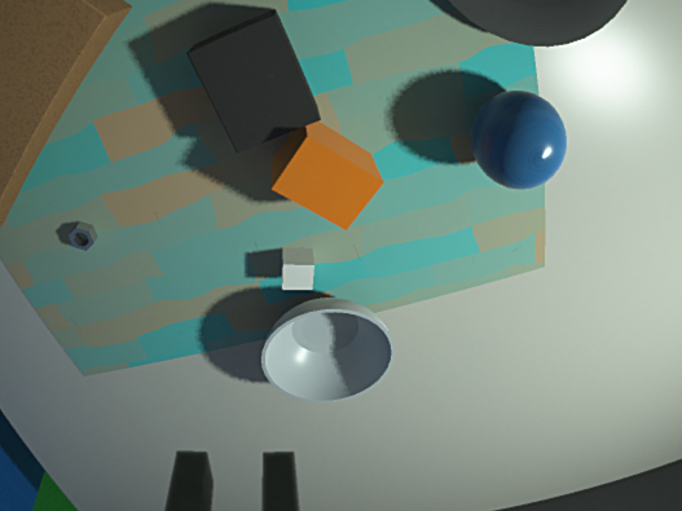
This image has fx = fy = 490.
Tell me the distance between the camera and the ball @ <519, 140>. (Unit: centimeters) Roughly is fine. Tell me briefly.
About 28 centimeters.
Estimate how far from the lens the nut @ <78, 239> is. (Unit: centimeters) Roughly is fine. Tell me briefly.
Close to 35 centimeters.
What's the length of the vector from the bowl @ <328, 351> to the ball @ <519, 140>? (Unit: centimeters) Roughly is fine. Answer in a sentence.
I get 25 centimeters.
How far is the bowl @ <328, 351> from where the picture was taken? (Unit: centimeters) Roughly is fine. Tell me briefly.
About 44 centimeters from the camera.
